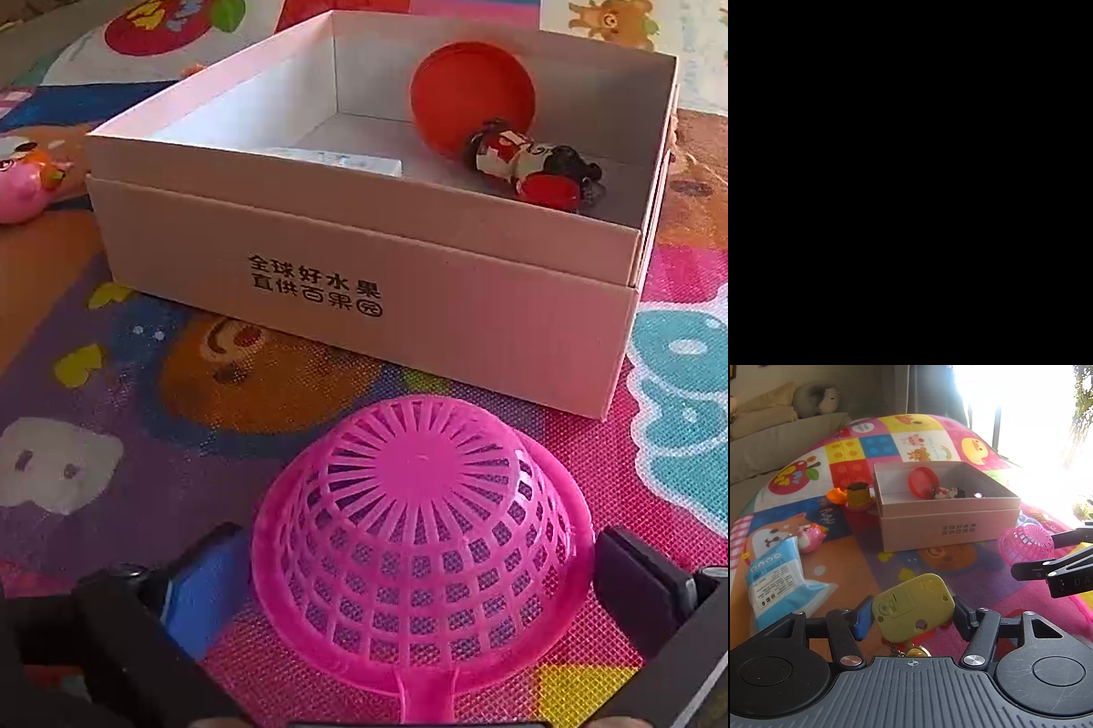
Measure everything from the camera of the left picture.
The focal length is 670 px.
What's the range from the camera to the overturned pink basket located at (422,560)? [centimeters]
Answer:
12.3 cm
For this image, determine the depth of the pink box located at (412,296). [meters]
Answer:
0.204 m
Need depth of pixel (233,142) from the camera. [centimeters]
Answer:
31.4 cm
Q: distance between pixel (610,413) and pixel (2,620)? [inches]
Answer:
7.3 in
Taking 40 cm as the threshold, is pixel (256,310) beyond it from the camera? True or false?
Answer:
False
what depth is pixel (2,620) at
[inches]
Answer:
2.8 in
